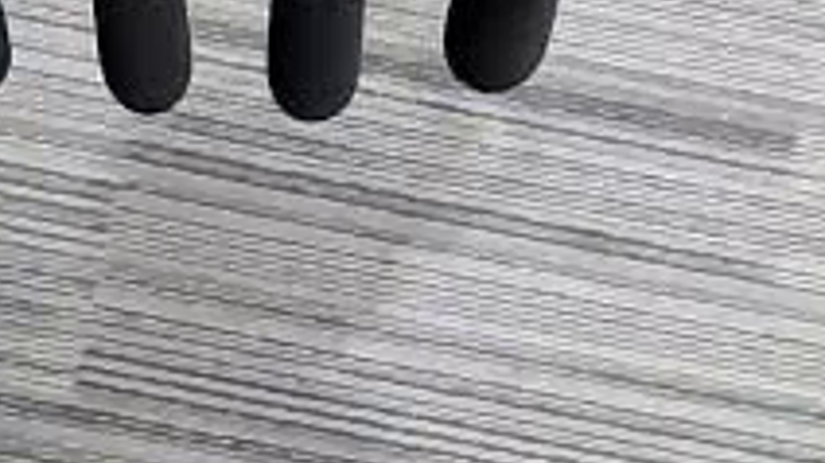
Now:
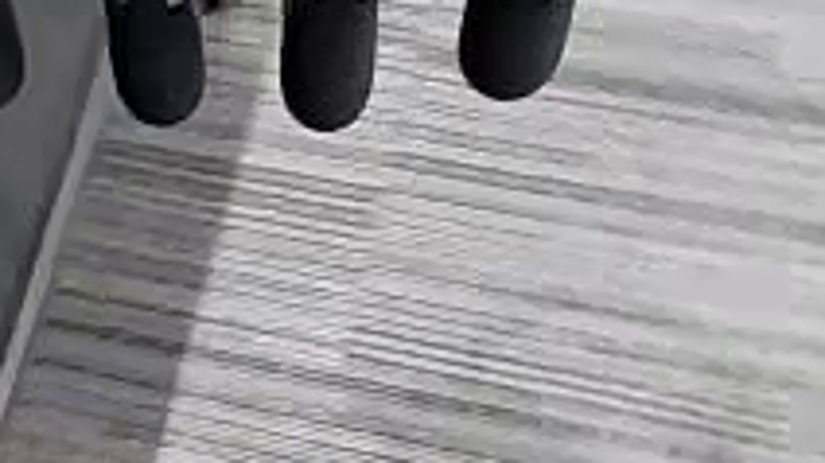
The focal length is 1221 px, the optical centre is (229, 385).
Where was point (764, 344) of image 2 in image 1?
[520, 364]
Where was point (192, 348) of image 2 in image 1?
out of view
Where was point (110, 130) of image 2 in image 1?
out of view
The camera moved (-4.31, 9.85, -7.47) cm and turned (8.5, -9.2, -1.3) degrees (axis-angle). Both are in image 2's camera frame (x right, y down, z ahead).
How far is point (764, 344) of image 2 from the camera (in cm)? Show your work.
In image 1: (520, 364)
Lens distortion: small
Corrected for the turn = (520, 364) rotated by (-8.5, 9.2, 1.3) degrees = (740, 560)
Shift in y = 560 - 344 = 216 px
Pixels from centre = 560 - 385 = 175 px
Depth = (focal length · move down - pixels from centre · move ahead) / shift = (1221 · 9.85 - 175 · (-7.47)) / 216 = (12026.85 - (-1307.25)) / 216 = 13334.1 / 216 = 61.7 cm
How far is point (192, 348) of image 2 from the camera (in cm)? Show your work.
In image 1: out of view, so can't triangulate
Depth ≈ 65.1 cm
